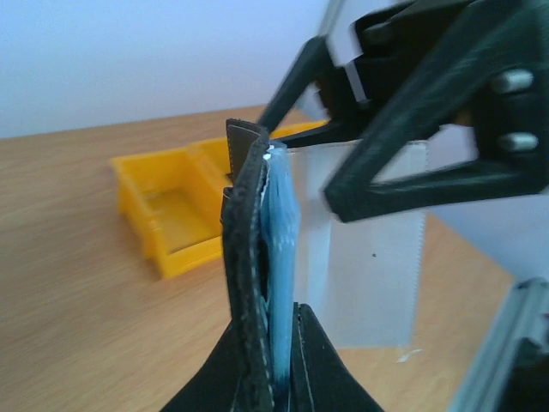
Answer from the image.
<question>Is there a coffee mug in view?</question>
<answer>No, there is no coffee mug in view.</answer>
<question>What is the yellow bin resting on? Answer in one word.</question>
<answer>Table</answer>
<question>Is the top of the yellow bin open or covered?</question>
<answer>The top of the yellow bin is open.</answer>
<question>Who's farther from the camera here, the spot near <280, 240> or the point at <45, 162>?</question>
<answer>point at <45, 162></answer>
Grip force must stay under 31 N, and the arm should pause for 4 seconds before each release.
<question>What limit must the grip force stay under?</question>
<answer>The grip force must stay under 31 N.</answer>
